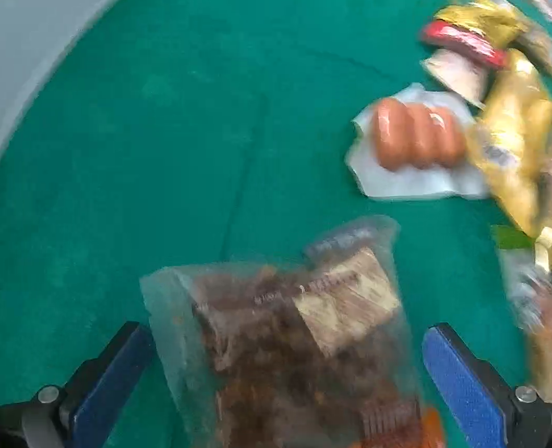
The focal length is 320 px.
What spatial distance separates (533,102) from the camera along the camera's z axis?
0.542ft

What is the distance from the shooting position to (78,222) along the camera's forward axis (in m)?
0.12

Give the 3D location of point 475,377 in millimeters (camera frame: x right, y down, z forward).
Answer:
(56, 43, 70)

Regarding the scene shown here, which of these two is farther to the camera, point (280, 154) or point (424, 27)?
point (424, 27)

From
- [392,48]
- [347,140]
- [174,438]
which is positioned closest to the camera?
[174,438]

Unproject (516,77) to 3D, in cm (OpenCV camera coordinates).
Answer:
(17.5, -10.9, 16.8)

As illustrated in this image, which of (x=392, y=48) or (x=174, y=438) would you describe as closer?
(x=174, y=438)

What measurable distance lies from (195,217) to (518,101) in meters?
0.21

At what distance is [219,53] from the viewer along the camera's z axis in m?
0.16

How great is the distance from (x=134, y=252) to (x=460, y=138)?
16.0 centimetres

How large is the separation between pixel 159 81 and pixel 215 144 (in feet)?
0.18

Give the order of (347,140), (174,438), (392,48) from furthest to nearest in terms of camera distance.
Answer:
(392,48) → (347,140) → (174,438)

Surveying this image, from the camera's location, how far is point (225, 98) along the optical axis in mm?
152

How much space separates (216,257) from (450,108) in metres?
0.15

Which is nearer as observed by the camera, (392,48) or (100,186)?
(100,186)

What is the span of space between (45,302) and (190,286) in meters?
0.07

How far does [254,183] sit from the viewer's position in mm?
138

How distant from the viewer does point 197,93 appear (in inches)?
5.97

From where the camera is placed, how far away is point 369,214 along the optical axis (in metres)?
0.14

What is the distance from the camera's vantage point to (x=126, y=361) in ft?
0.30

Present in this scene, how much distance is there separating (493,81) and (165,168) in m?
0.22

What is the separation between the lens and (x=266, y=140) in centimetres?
14.6

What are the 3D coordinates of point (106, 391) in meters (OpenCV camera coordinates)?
(-0.050, 0.048, 0.075)
